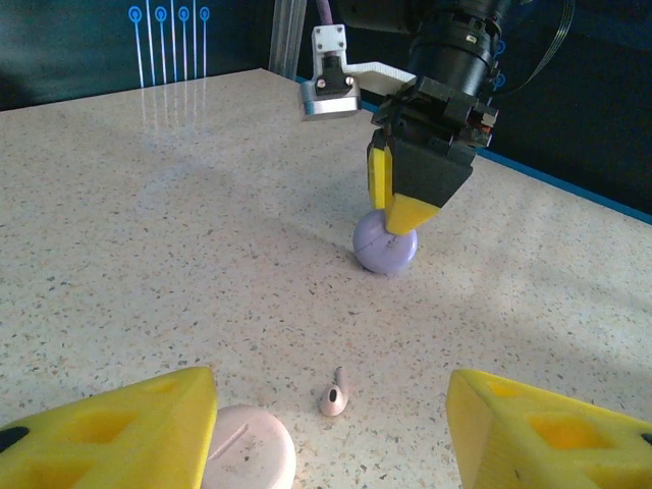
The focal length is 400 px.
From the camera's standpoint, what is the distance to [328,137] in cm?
50.6

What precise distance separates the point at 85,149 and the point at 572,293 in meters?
0.462

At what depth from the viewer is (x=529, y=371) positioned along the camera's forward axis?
26.0cm

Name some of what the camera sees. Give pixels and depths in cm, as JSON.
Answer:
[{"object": "pink disc", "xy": [250, 459], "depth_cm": 16.5}]

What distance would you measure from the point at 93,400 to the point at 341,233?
280 mm

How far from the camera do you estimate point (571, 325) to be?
30.5 centimetres

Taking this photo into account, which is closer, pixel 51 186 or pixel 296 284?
pixel 296 284

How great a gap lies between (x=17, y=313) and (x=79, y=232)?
0.077m

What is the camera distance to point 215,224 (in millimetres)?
320

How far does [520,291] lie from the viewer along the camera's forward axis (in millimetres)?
327

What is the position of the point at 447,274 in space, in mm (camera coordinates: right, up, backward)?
(100, -25, -326)

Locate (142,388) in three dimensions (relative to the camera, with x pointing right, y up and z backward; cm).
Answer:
(-3.6, -2.9, -7.8)

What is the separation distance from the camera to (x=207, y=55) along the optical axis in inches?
23.19

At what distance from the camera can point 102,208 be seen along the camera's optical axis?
0.309m

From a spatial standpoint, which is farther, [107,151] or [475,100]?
[107,151]

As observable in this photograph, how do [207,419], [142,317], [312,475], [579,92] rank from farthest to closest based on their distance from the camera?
[579,92] → [142,317] → [312,475] → [207,419]

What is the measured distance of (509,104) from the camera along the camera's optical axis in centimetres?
56.4

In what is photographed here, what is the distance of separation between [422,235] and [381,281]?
0.085m
